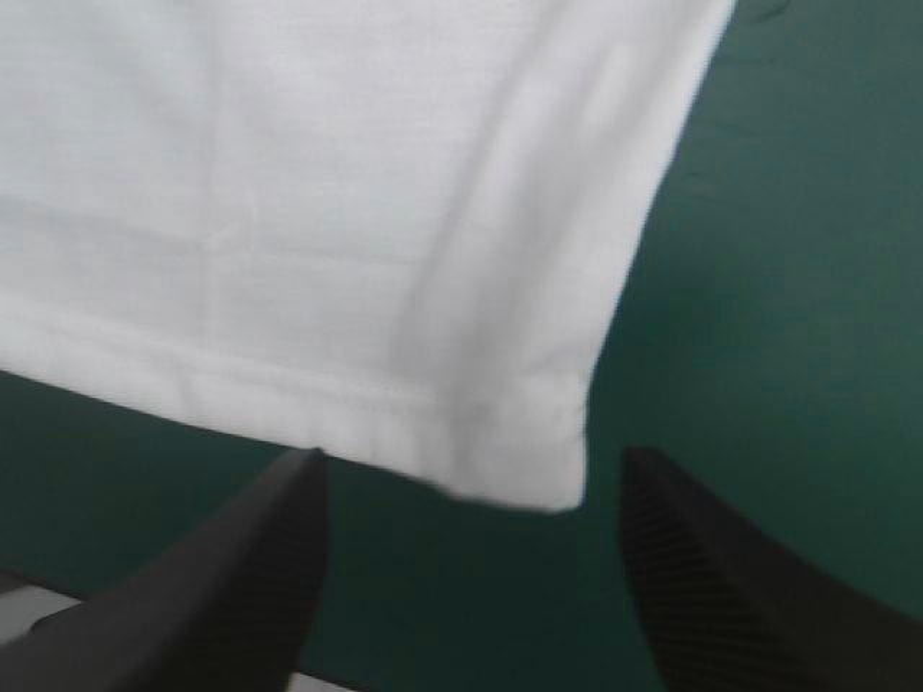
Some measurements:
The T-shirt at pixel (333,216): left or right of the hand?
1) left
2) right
1) left
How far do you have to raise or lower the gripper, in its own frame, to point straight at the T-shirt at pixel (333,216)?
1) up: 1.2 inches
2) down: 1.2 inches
1) up: 1.2 inches
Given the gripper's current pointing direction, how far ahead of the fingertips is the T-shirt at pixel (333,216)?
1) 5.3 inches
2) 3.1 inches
2) 3.1 inches
